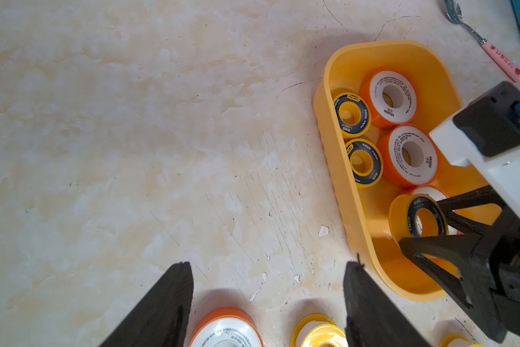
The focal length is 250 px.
if the hand moves 6.3 in straight ahead, does it still fall short of the roll at x=388, y=91
[1] No
[2] Yes
2
Would the gripper have to move left or right to meet the roll at x=388, y=91?
[1] right
[2] left
1
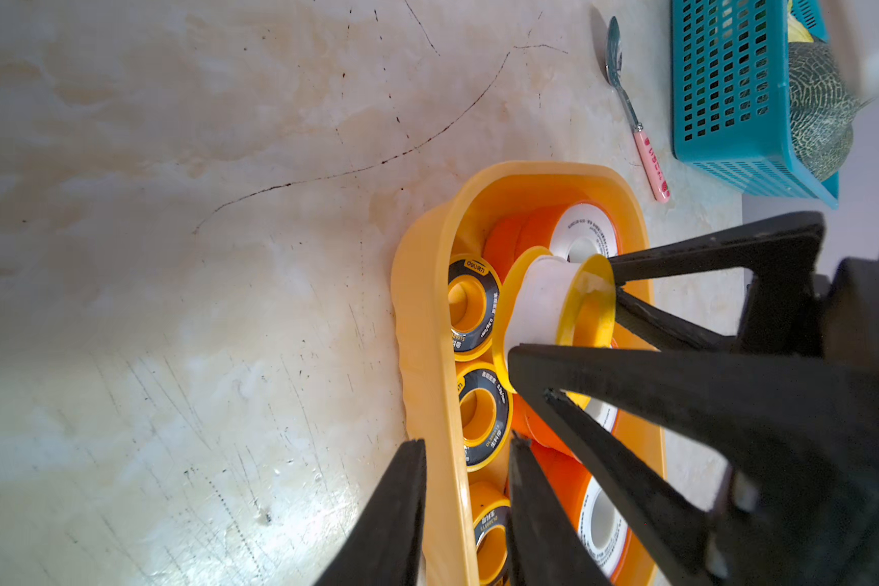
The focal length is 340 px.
if the hand moves 1 in straight ahead, does it still fall short of the orange sealing tape roll at x=600, y=525
[1] Yes
[2] No
1
Would the gripper have to move left or right to meet the spoon at x=614, y=49?
[1] left
[2] right
2
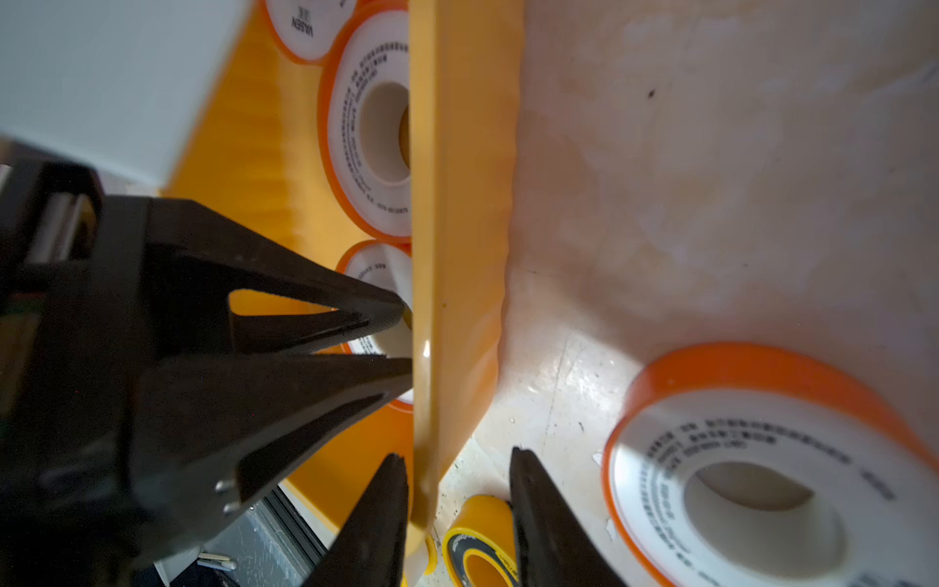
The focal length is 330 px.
Would the gripper have to move left or right to meet the orange tape roll at x=715, y=518?
[1] right
[2] left
1
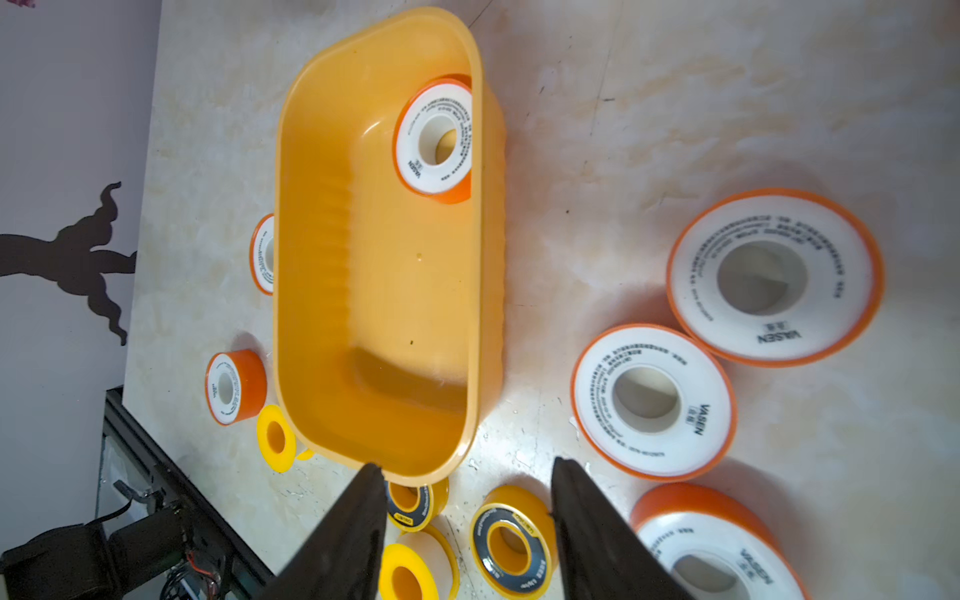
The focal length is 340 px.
Would the gripper have to move left or right to meet the orange tape roll at x=235, y=382?
[1] right
[2] left
2
